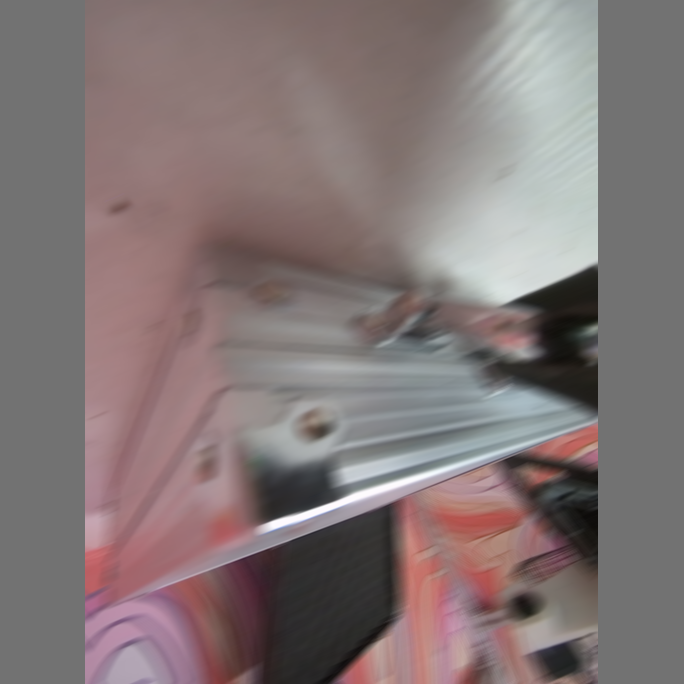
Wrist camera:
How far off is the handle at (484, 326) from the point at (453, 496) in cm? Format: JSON {"result_cm": 97.9}
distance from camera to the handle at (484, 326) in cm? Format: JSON {"result_cm": 7.2}
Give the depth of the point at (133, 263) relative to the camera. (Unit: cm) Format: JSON {"result_cm": 7.8}
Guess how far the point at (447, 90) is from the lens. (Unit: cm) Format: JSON {"result_cm": 7.0}
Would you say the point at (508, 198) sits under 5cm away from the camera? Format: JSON {"result": false}
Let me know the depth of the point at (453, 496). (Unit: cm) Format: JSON {"result_cm": 87.7}
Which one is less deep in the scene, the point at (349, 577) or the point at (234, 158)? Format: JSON {"result": "point at (234, 158)"}
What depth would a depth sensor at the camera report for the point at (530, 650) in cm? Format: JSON {"result_cm": 21.2}
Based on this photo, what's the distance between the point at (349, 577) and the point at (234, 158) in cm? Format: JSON {"result_cm": 57.0}
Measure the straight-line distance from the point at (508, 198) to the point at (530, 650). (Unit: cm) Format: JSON {"result_cm": 31.2}
